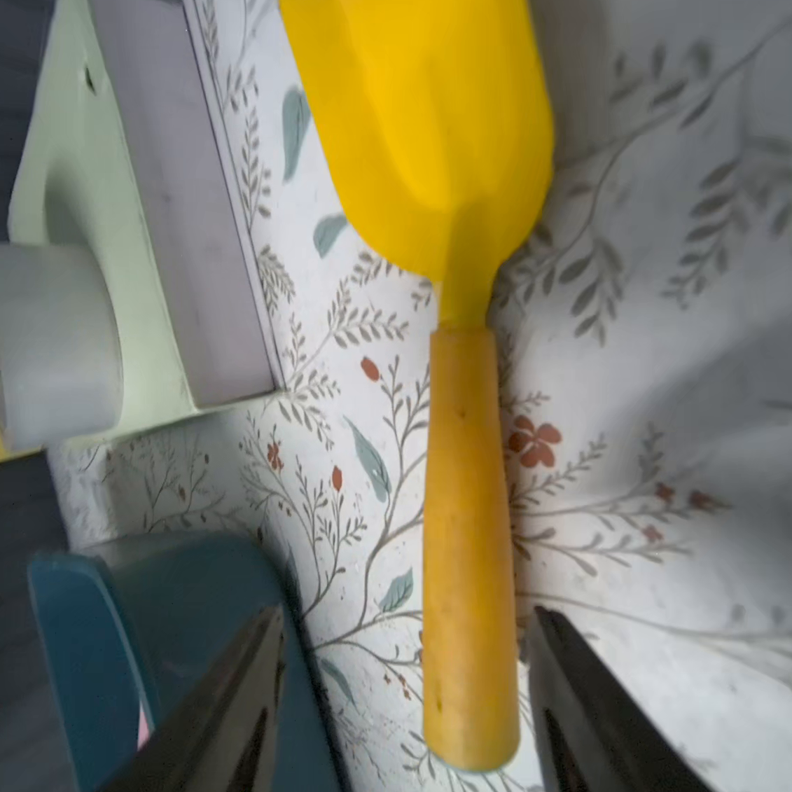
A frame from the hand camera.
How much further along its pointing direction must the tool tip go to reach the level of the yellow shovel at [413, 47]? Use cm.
Looking down the gripper's axis, the fingertips are behind the yellow shovel at [413, 47] by 7.4 cm.
